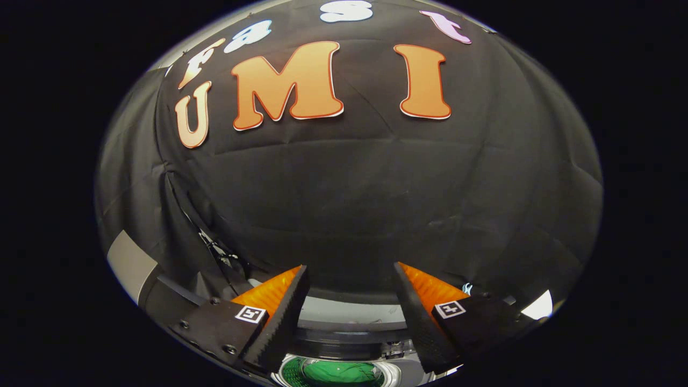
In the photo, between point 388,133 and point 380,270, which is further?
point 380,270

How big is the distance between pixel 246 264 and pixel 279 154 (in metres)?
1.065

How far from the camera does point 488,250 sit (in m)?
0.676

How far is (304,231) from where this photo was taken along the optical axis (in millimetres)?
699

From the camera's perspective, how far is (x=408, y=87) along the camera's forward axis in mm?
389

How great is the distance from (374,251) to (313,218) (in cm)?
31.0

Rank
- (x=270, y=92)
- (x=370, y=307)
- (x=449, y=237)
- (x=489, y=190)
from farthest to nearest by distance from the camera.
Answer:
(x=370, y=307)
(x=449, y=237)
(x=489, y=190)
(x=270, y=92)

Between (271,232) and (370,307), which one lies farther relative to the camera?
(370,307)

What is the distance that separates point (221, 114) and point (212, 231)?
0.834 metres

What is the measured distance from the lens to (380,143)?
1.615 feet

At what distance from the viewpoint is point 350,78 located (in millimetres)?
399

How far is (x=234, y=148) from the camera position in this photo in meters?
0.545

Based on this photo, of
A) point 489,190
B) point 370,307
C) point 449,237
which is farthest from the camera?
point 370,307

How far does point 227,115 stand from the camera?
47.1cm

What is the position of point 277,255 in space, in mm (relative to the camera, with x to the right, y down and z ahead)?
(-387, 361, 826)

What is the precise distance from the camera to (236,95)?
0.422 metres

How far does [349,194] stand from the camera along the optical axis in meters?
0.585

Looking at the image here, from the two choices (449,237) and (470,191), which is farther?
(449,237)

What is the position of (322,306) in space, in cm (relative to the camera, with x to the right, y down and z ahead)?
(-19.4, 91.5, 99.6)

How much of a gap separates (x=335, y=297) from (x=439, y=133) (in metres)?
1.189

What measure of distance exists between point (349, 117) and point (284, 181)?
333 millimetres

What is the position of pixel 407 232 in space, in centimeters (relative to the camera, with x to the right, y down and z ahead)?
(23.0, 16.3, 64.5)

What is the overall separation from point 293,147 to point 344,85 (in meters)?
0.283
